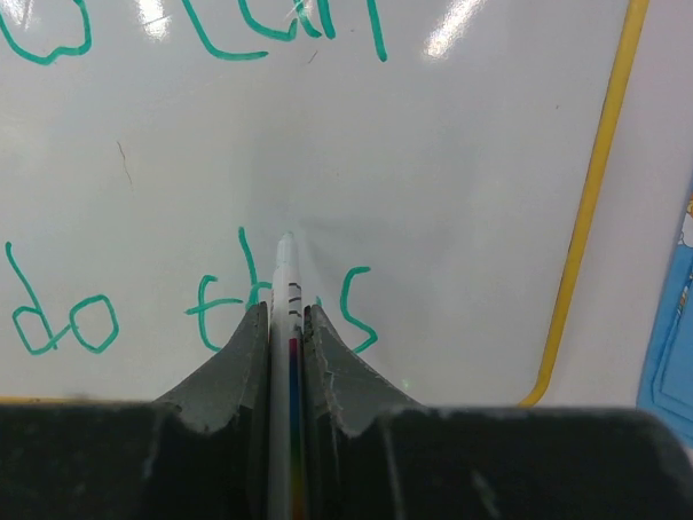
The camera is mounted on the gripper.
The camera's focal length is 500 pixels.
> Check which of the surface at (552, 272) and the surface at (439, 91) is farther from the camera.
The surface at (552, 272)
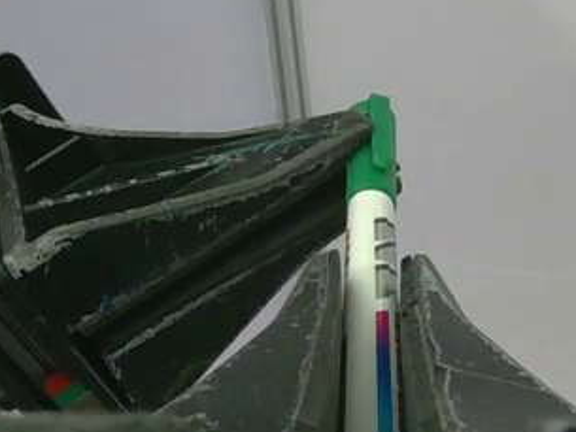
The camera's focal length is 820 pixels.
> Check which of the surface at (163, 153) and the surface at (286, 397) is farther from the camera.
The surface at (163, 153)
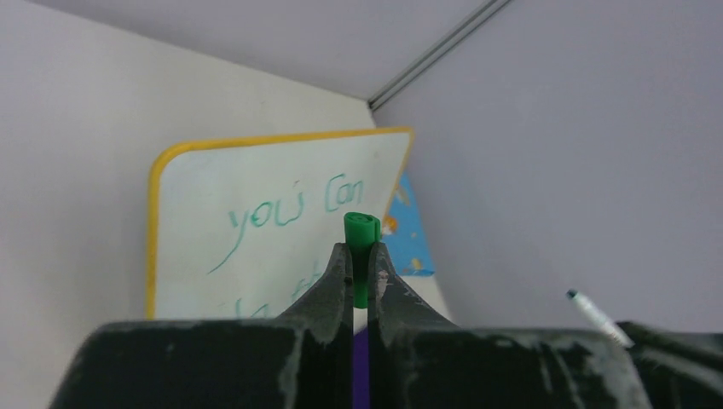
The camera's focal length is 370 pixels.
> Check which of the surface at (229, 257) and the surface at (200, 90) is farther from the camera.
The surface at (200, 90)
